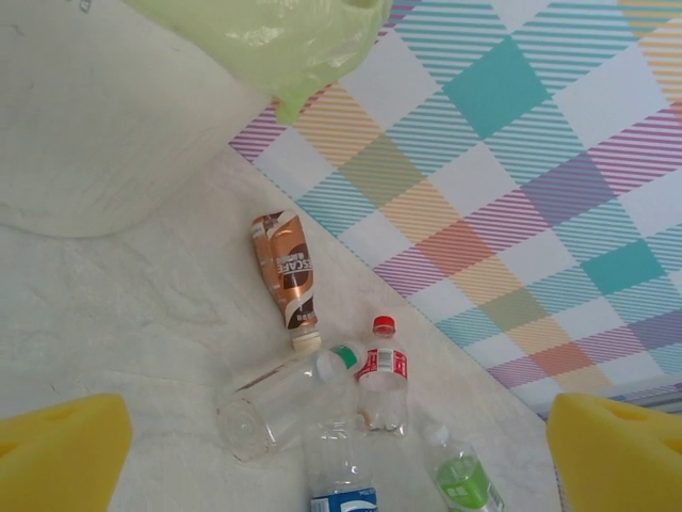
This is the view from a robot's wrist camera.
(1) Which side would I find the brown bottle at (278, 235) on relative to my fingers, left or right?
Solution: left
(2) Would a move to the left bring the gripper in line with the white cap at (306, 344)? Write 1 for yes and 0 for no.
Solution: 1
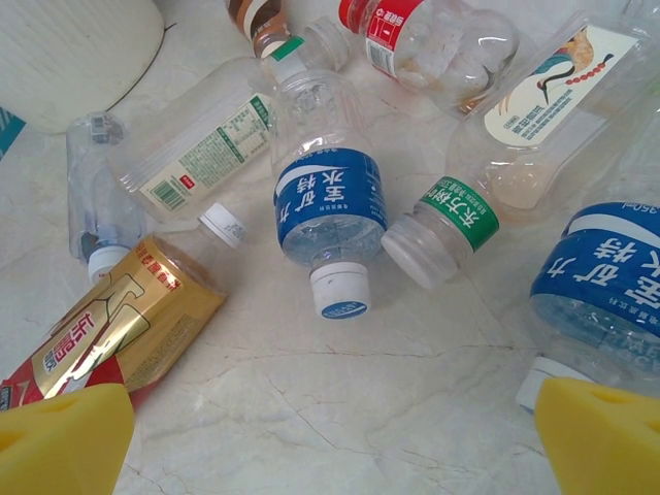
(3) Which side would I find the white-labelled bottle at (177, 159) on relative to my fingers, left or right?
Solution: left
